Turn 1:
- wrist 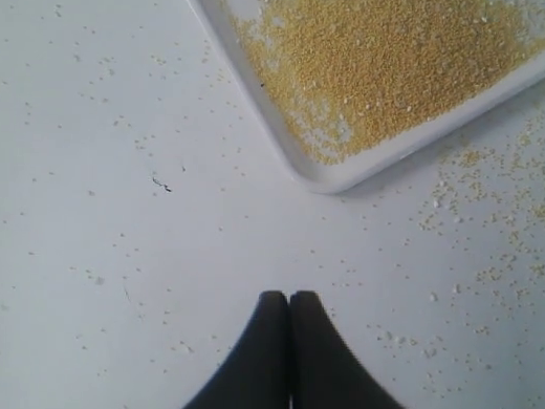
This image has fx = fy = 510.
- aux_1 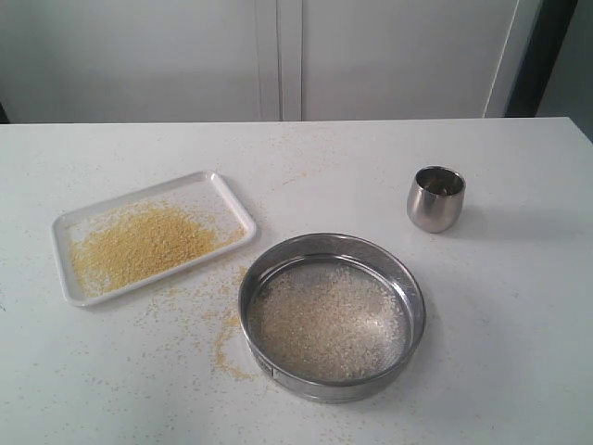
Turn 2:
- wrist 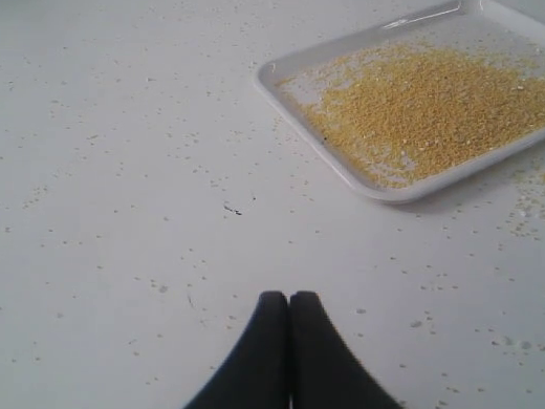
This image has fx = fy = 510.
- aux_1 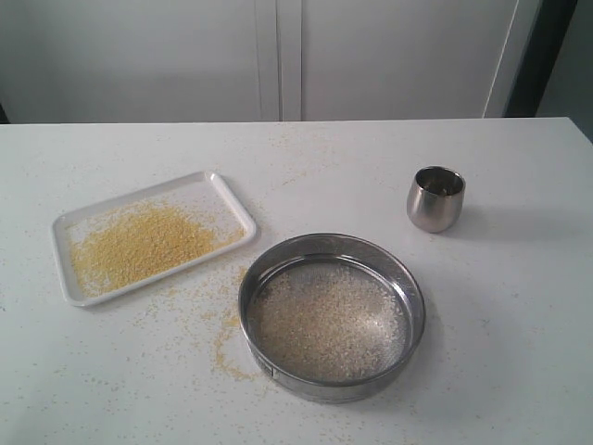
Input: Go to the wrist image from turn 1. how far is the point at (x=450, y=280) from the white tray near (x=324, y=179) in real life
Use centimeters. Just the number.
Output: 10.4
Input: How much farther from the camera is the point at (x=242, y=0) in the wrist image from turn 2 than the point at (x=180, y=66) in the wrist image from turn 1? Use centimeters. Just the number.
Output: 21.6
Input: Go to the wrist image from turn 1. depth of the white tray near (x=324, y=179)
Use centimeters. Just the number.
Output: 33.3
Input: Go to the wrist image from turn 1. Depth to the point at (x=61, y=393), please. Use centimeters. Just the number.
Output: 30.7
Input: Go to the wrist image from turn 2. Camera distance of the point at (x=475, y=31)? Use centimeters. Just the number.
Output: 46.7
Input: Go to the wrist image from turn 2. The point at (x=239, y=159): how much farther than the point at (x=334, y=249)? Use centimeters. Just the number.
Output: 6.2
